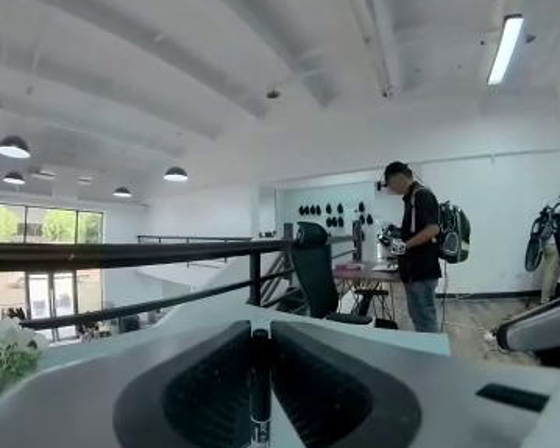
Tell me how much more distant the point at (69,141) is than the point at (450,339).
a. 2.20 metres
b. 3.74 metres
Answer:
a.
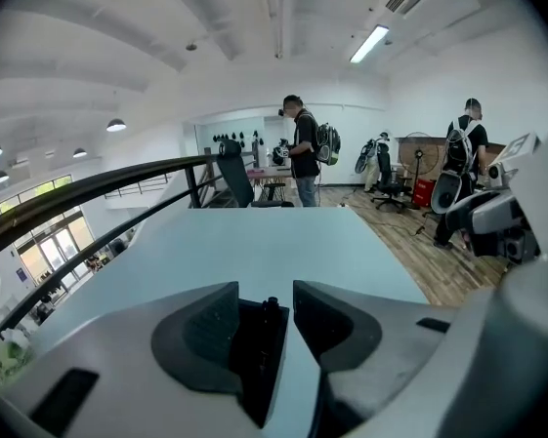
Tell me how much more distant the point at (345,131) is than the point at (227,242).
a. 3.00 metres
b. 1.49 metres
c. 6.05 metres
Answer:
a.
